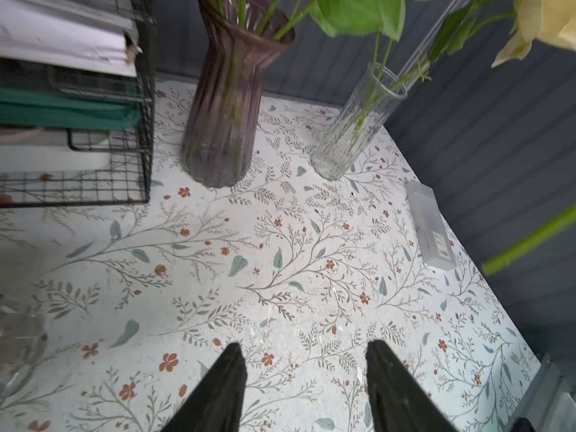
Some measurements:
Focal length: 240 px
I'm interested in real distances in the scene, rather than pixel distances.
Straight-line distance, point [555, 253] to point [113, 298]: 76 centimetres.
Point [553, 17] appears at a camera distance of 18 centimetres.
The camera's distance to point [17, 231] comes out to 26 centimetres.
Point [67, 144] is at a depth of 23 centimetres.
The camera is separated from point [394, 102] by 36 centimetres.
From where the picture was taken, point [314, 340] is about 32 centimetres away.
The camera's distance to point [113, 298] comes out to 26 centimetres.
